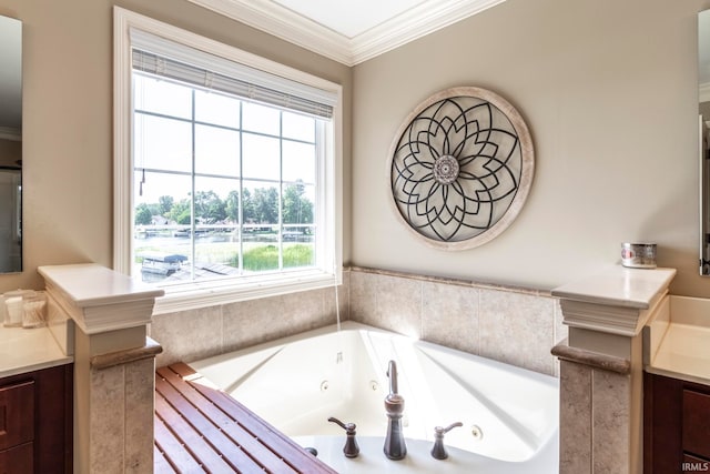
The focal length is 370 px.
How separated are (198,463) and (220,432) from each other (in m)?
0.17

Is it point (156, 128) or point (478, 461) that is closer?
point (478, 461)

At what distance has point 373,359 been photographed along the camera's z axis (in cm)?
232

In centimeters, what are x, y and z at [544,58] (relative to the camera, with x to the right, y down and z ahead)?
(92, -87, 178)

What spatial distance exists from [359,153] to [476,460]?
196cm

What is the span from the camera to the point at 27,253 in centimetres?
144

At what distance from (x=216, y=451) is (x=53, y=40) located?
5.60ft

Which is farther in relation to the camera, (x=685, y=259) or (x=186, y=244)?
(x=186, y=244)

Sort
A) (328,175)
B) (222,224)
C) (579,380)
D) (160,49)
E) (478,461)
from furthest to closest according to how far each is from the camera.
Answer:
(328,175) → (222,224) → (160,49) → (478,461) → (579,380)

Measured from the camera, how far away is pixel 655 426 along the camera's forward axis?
39.9 inches

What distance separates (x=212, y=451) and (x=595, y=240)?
1751mm

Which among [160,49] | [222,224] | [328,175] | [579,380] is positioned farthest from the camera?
[328,175]

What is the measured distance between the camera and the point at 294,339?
224 cm

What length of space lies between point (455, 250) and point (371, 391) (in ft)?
3.33

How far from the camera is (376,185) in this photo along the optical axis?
99.0 inches

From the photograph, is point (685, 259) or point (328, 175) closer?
point (685, 259)

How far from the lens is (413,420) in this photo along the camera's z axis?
6.66 ft

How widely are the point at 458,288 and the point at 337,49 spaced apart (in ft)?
5.83

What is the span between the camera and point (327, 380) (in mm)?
2283

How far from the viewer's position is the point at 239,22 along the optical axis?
80.2 inches

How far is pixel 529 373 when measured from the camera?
68.2 inches

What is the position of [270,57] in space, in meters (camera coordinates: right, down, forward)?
(-0.50, -1.07, 2.18)

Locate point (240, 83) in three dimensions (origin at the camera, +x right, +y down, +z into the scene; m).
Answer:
(-0.64, -0.85, 2.04)
